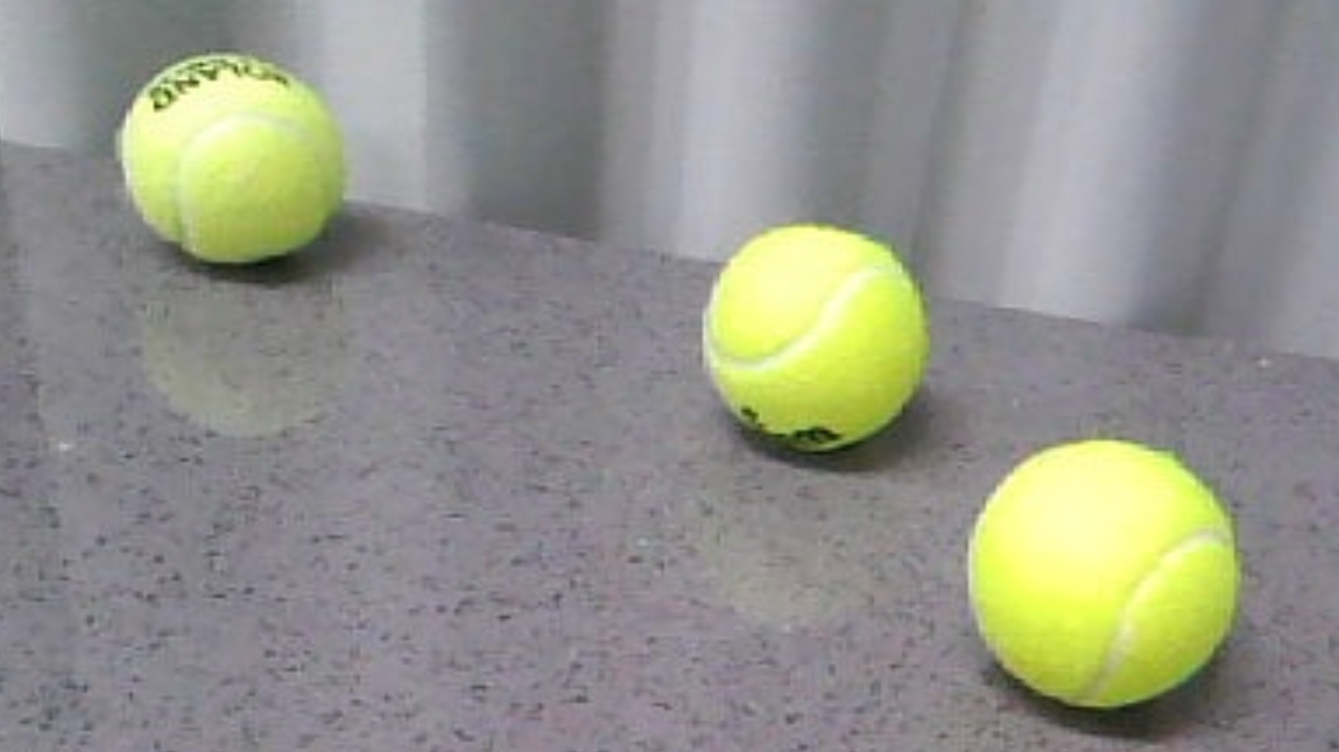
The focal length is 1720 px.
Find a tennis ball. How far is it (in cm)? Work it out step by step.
Position in the image: (232, 152)
Edge pixels: (127, 178), (336, 136)
Apparent span = sqrt((336 - 127)^2 + (178 - 136)^2) = 213 px
Real span: about 6.5 cm
Depth = focal length * real span / apparent span = 1720 * 6.5 / 213 = 52.5 cm
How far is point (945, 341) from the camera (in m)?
0.61
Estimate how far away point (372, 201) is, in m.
0.65
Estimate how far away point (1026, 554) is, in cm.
40.9
